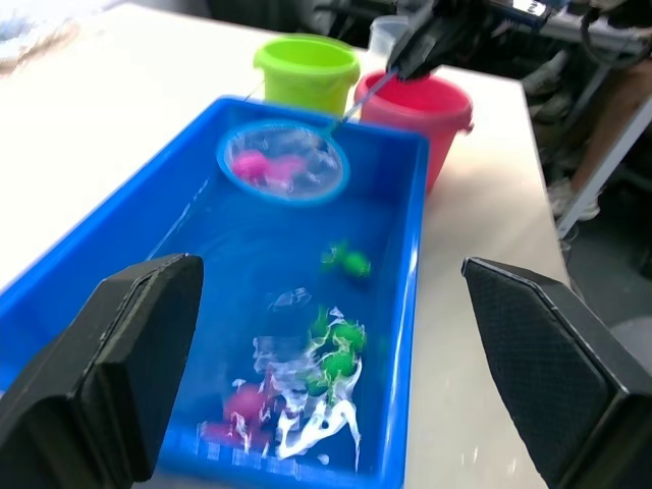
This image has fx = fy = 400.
Prompt: What is the distance between the camera and the spot at pixel [270, 445], in centimetres? Digits only.
Response: 20.3

Prompt: How far off is the spot at pixel [93, 326] from the spot at pixel [529, 223], in centimetres? Digits only.
Response: 44.0

Prompt: depth check: the spot at pixel [449, 30] beyond the spot at pixel [78, 247]? (yes/no)
Response: Yes.

Prompt: What is the distance between the camera and the spot at pixel [78, 327], in centimetres? Digits only.
Response: 6.0

Prompt: Which is nearer in depth, the spot at pixel [529, 223] or the spot at pixel [33, 63]?
Response: spot at pixel [529, 223]

Prompt: How far does the camera sit from the spot at pixel [93, 326], in centimetres? Digits only.
Response: 6.0

Prompt: need distance the spot at pixel [449, 30] to the spot at pixel [33, 63]
In centimetres, please. Digits only.
Response: 60.5

